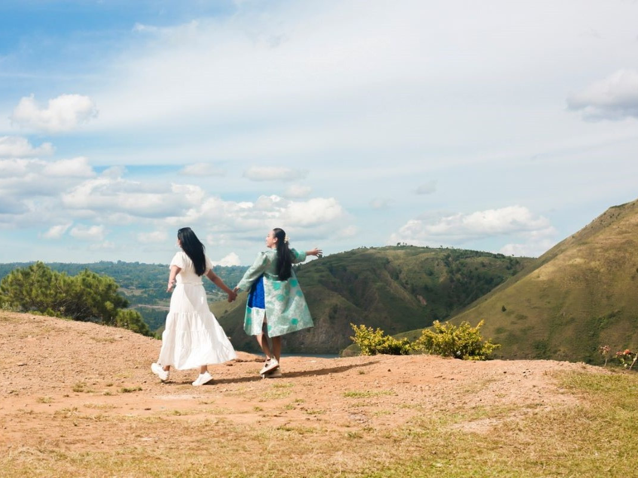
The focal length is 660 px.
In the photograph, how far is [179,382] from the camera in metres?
12.3

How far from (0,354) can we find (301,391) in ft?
27.6

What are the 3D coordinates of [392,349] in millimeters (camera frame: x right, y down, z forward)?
(1792, 2706, 16164)

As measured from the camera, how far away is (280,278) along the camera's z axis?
1179 cm

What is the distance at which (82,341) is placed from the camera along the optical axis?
17.3 metres

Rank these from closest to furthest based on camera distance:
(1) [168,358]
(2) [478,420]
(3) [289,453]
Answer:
1. (3) [289,453]
2. (2) [478,420]
3. (1) [168,358]

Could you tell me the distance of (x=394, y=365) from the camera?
41.6 ft

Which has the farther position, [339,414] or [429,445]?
[339,414]

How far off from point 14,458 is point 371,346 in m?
10.7

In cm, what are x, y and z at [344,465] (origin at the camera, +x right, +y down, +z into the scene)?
(24, 218, 635)

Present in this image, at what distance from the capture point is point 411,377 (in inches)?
445

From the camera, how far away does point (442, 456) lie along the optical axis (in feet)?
22.3

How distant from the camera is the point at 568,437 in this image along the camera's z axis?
297 inches

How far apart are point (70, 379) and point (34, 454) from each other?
21.7ft

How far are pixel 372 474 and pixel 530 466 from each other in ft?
5.36

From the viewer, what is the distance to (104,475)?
589 centimetres

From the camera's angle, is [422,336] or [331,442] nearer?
[331,442]

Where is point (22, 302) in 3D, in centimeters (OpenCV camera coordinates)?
(-1784, 384, 3943)

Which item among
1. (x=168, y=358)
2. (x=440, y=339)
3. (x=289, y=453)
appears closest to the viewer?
(x=289, y=453)

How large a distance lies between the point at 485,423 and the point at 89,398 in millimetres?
6163

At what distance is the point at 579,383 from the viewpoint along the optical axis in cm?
988

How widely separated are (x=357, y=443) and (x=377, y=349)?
9.03 meters

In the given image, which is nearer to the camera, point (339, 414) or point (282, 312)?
point (339, 414)
